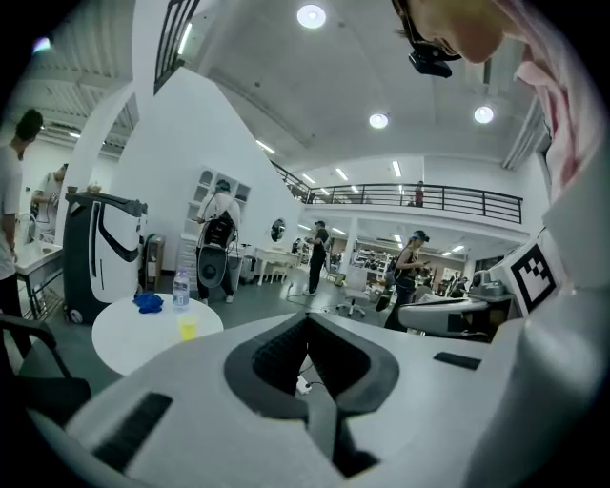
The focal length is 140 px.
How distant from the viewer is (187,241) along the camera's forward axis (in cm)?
157.6

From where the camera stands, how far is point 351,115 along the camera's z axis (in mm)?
3911

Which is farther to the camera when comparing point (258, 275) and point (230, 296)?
point (258, 275)

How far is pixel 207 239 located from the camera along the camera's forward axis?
1.363 metres

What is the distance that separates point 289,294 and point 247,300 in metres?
0.955

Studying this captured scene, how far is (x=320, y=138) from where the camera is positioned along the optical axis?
5.386m

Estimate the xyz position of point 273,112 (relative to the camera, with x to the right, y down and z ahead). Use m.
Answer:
(-1.227, -5.078, 4.428)

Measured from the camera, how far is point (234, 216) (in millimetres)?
1586

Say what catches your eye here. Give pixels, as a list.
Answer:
- yellow cup (188, 328)

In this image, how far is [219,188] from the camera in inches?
60.49

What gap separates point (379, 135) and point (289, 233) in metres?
4.901

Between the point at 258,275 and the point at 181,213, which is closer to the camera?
the point at 181,213

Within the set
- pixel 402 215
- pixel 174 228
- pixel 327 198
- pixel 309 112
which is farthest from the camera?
pixel 327 198

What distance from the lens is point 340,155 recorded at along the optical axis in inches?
223.82

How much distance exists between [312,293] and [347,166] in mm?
6173

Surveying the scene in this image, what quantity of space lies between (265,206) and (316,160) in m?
4.950

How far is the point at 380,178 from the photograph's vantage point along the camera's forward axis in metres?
6.428

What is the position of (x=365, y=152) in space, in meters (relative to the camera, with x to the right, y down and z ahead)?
(2.471, -3.661, 4.998)
